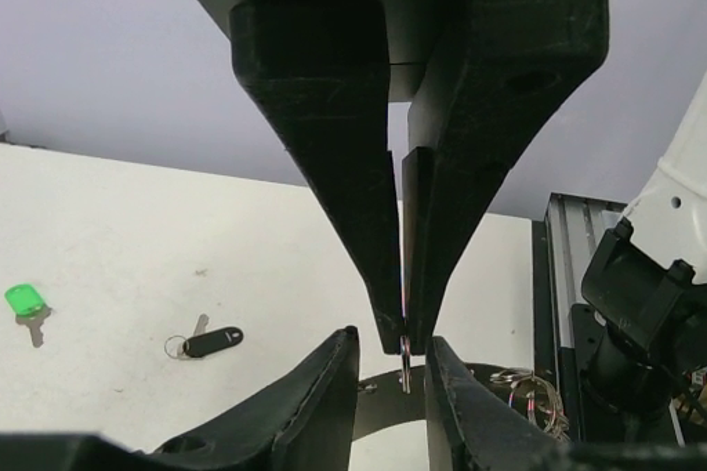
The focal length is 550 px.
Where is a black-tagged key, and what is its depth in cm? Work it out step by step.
Pixel: (199, 345)
Opposite edges: (184, 351), (242, 332)
Size in pixels = √((242 - 184)² + (351 - 332)²) = 61 px
Actual size ≈ 4.7 cm
Depth = focal length · actual size / size in pixels = 550 · 4.7 / 61 = 42.4 cm
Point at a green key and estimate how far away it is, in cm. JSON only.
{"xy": [25, 300], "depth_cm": 46.6}
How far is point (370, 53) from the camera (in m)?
0.08
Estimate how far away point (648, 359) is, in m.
0.37
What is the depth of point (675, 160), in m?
0.31
